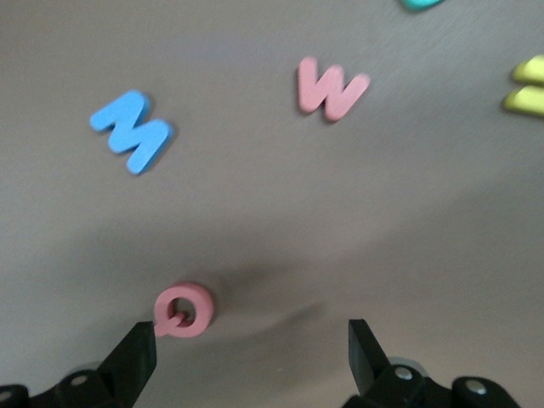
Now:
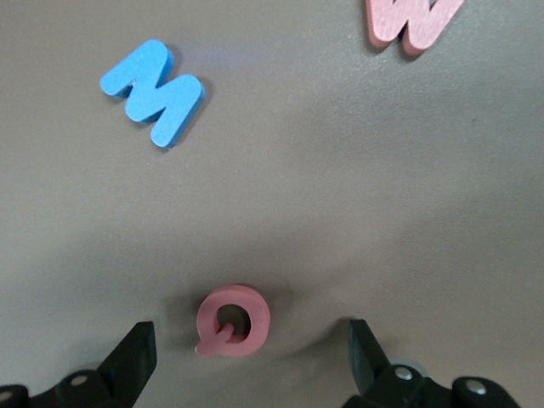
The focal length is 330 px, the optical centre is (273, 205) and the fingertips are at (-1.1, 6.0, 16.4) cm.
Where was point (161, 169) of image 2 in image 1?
[135, 188]
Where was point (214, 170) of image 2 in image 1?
[177, 192]
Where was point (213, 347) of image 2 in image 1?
[166, 329]
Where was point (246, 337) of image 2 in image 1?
[193, 322]
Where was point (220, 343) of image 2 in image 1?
[172, 327]
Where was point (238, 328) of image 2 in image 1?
[188, 316]
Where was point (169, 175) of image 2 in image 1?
[141, 193]
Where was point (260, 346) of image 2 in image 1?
[203, 330]
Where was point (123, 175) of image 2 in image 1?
[104, 191]
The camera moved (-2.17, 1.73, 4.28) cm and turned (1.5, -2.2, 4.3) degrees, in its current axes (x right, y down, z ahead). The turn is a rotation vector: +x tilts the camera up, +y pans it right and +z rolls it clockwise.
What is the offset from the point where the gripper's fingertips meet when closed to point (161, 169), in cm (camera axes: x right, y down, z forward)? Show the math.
Match in image 1: (135, 188)
Lens distortion: small
With the camera's turn undone = (135, 188) rotated by (-1.5, 2.2, -4.3) degrees = (149, 207)
Parallax in y = 207 - 169 = 38 px
Pixels from centre = 207 - 205 = 2 px
Depth = (focal length * move down - pixels from centre * move ahead) / parallax = (330 * 1.73 - 2 * 4.28) / 38 = (570.9 - 8.56) / 38 = 562.34 / 38 = 14.8 cm
Right of the camera = (x - centre x) * depth / focal length = (161 - 273) * 14.8 / 330 = -5.0 cm
Down from the camera = (y - centre y) * depth / focal length = (169 - 205) * 14.8 / 330 = -1.6 cm
From the fingertips = (right, down, depth) - fingertips = (-5.0, -1.6, 14.8) - (-1.1, 6.0, 16.4) = (-3.9, -7.6, -1.6) cm
Is that point where the fingertips would close? no
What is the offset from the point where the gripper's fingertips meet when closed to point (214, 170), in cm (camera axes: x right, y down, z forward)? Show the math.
Match in image 1: (177, 192)
Lens distortion: small
With the camera's turn undone = (177, 192) rotated by (-1.5, 2.2, -4.3) degrees = (190, 207)
Parallax in y = 207 - 170 = 37 px
Pixels from centre = 207 - 205 = 2 px
Depth = (focal length * move down - pixels from centre * move ahead) / parallax = (330 * 1.73 - 2 * 4.28) / 37 = (570.9 - 8.56) / 37 = 562.34 / 37 = 15.2 cm
Right of the camera = (x - centre x) * depth / focal length = (214 - 273) * 15.2 / 330 = -2.7 cm
Down from the camera = (y - centre y) * depth / focal length = (170 - 205) * 15.2 / 330 = -1.6 cm
From the fingertips = (right, down, depth) - fingertips = (-2.7, -1.6, 15.2) - (-1.1, 6.0, 16.4) = (-1.6, -7.6, -1.2) cm
Is that point where the fingertips would close? no
